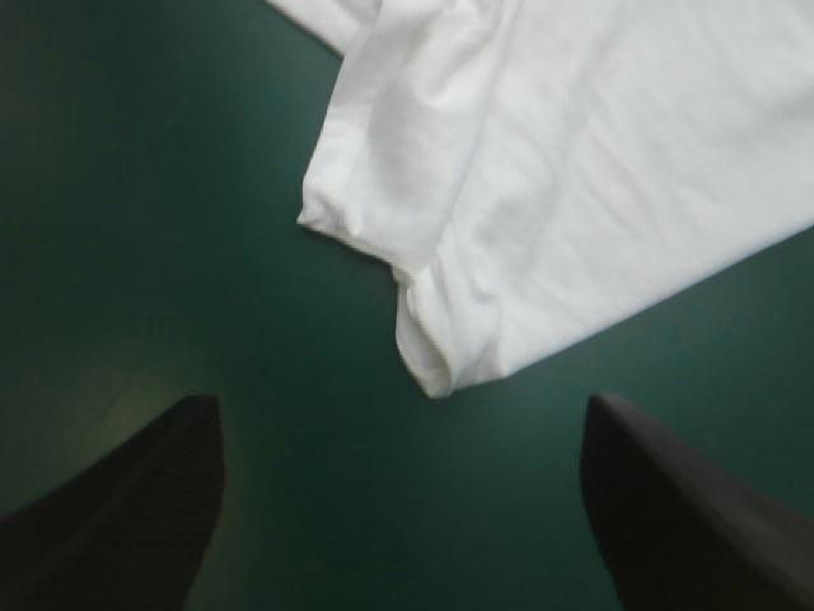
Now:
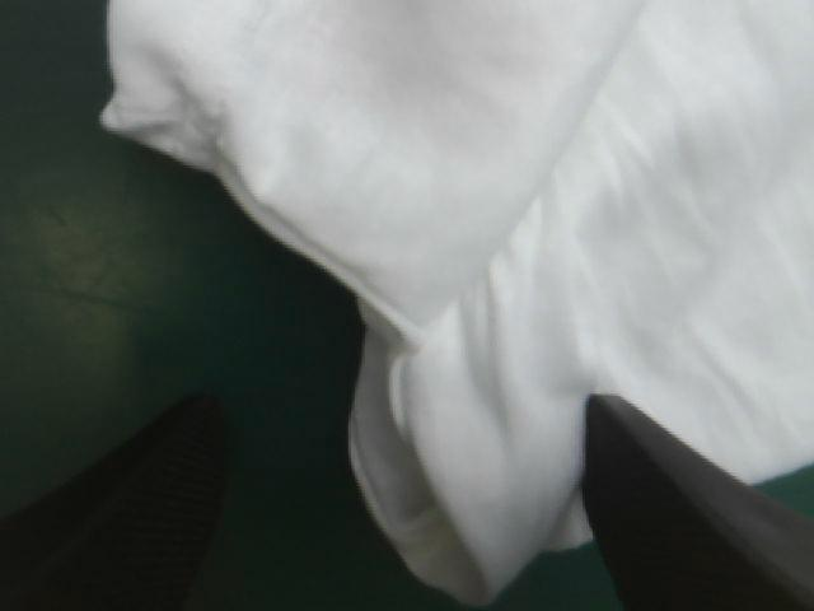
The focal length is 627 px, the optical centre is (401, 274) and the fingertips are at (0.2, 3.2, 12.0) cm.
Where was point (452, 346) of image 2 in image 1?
[429, 280]
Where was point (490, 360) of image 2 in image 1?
[444, 286]
